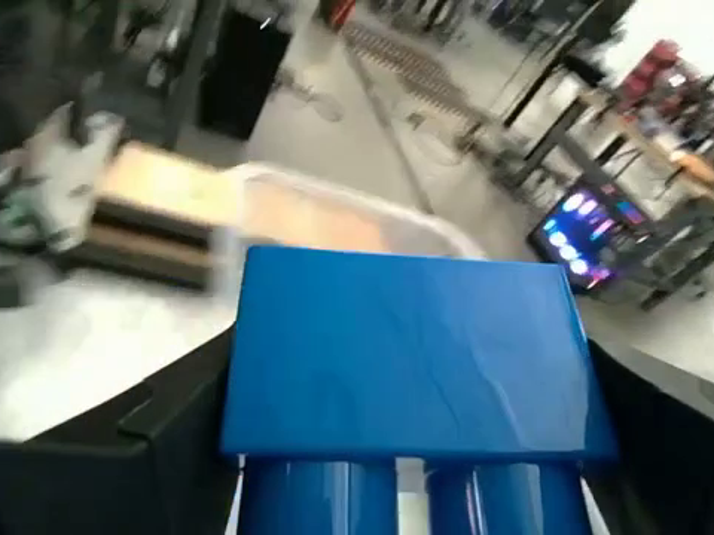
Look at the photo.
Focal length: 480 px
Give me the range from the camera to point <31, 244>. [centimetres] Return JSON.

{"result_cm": 34.2}

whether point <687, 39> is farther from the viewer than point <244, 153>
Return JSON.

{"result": true}

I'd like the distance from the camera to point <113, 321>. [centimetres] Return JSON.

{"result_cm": 34.7}

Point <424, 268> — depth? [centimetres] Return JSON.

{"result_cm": 9.0}

